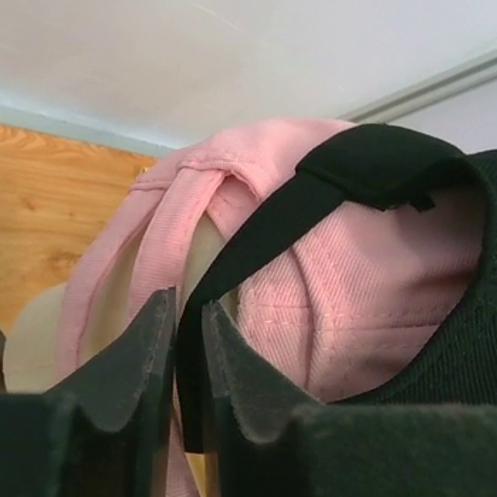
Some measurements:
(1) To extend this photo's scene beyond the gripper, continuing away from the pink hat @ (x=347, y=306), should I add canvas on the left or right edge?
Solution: left
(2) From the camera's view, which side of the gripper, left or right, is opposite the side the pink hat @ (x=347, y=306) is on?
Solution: left
